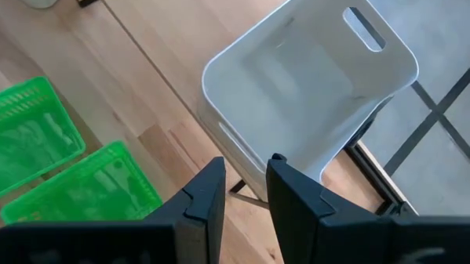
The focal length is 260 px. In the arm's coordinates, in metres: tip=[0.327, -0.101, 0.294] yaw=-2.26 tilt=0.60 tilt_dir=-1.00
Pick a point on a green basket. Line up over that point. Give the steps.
Green basket: at (24, 138)
Going straight down, the gripper lands at: (189, 174)
Error right in the image: about -0.234 m
Error up in the image: about 0.046 m
Image right, in the arm's axes = (cos(yaw), sin(yaw)) = (cos(-2.26), sin(-2.26)) = (-0.636, -0.772)
Image up, in the arm's axes = (-sin(yaw), cos(yaw)) = (0.772, -0.636)
Move = error right * image right + error up * image up = -0.234 * (-0.636, -0.772) + 0.046 * (0.772, -0.636) = (0.184, 0.151) m
New position = tip + move = (0.327, -0.101) + (0.184, 0.151) = (0.511, 0.050) m
Distance to move = sqrt(0.184^2 + 0.151^2) = 0.238 m
Lined up before the move (within 0.02 m)? 0.238 >= 0.02, so no
